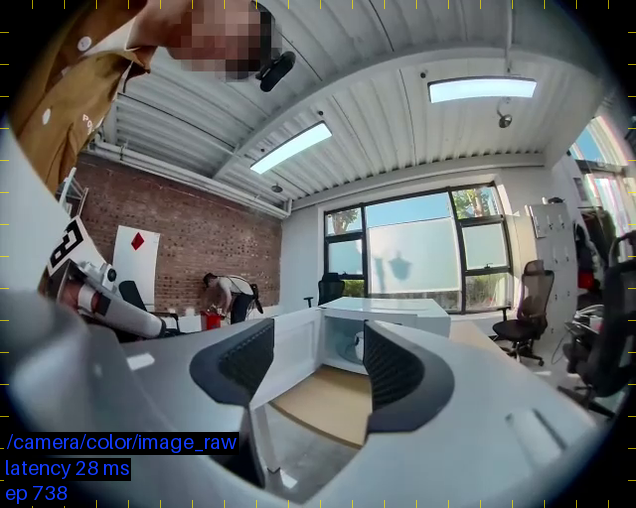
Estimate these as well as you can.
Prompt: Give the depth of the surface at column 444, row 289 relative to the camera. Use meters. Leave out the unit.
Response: 1.97

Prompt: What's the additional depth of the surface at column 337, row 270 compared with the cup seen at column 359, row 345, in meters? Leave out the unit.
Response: 2.63

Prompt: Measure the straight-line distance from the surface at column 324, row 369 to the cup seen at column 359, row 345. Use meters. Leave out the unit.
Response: 0.17

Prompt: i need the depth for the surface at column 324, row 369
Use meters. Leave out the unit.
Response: 0.49

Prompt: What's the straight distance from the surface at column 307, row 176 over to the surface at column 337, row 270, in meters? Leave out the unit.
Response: 1.95

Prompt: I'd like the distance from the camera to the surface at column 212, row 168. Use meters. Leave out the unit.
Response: 2.07

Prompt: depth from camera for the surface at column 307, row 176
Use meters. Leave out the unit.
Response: 2.58

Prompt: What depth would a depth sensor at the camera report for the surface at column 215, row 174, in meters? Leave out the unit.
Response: 2.07

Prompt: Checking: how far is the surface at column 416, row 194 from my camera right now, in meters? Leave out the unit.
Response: 2.38

